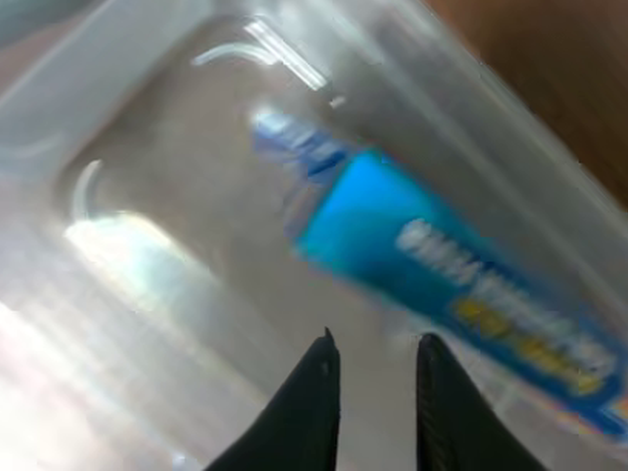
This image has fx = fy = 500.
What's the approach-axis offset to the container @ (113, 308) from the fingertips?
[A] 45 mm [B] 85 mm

B

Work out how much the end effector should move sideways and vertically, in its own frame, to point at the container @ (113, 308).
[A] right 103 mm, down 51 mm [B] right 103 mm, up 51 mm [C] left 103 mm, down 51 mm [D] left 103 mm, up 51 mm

C

